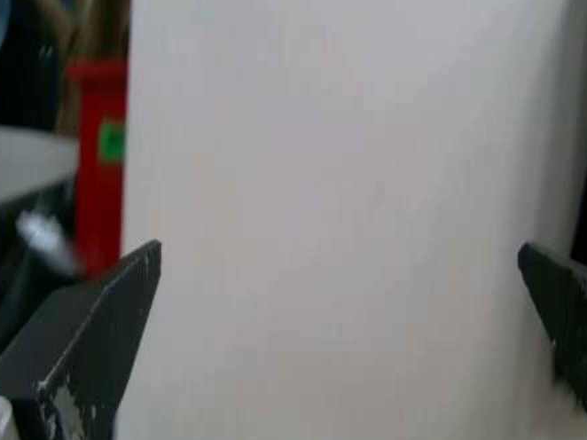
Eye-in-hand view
Point [50, 40] vs point [355, 326], which is nearer the lens?
Point [355, 326]
Is distance camera to point [526, 146] smaller than 24 centimetres? Write 1 for yes and 0 for no.
0
In the actual world, point [308, 317] is how far from point [395, 255]? Report lengths in centimeters.
10.1 centimetres
